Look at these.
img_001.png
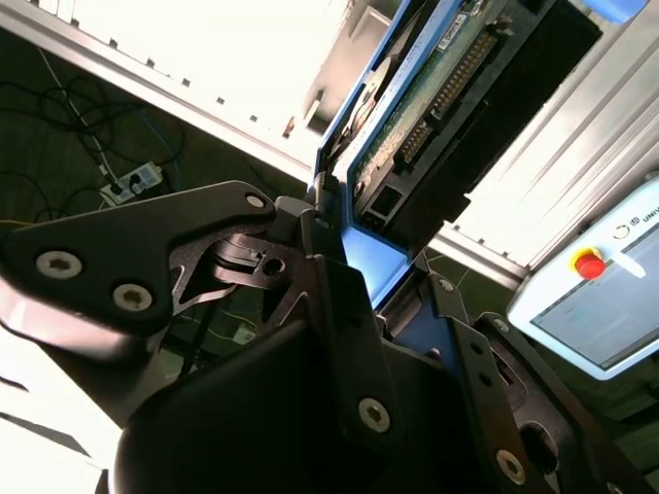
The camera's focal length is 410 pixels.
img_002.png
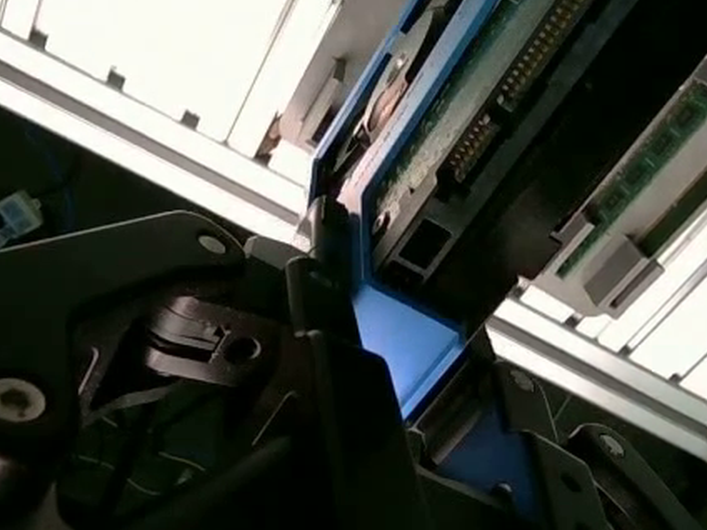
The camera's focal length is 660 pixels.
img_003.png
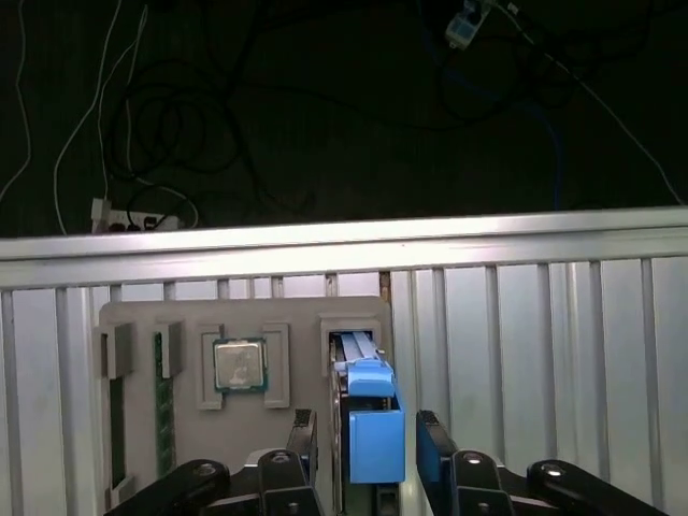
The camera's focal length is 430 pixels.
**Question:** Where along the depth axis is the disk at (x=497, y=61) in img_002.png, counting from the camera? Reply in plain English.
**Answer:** The disk at (x=497, y=61) in img_002.png sits about 0.125 m away.

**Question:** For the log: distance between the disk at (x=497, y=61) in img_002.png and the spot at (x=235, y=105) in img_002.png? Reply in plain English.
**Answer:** That's roughly 0.227 m.

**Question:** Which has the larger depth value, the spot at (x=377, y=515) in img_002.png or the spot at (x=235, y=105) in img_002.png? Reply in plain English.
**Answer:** Looks like the spot at (x=235, y=105) in img_002.png.

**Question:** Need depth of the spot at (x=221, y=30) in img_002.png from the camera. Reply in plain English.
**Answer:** Somewhere near 0.316 m.

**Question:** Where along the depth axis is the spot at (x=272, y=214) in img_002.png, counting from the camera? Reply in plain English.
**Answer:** Maybe 0.358 m.

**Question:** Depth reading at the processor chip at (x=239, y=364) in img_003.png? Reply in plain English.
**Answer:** Maybe 0.293 m.

